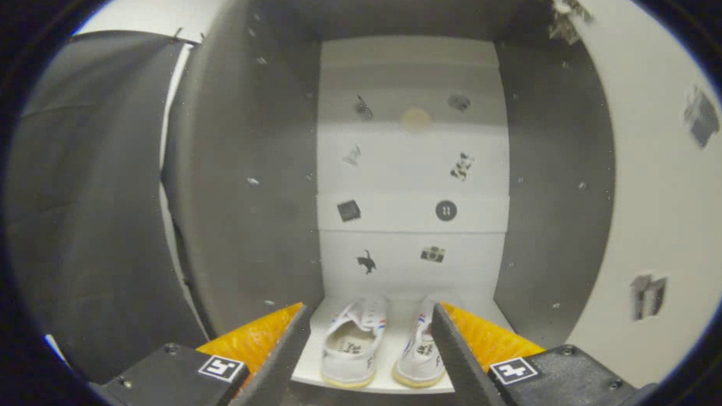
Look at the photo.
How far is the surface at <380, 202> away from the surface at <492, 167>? 0.243 m
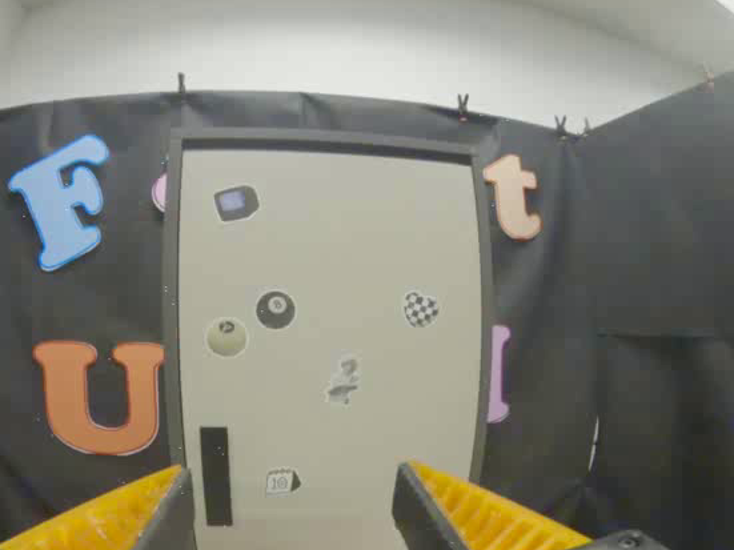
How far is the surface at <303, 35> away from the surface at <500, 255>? 0.998 m
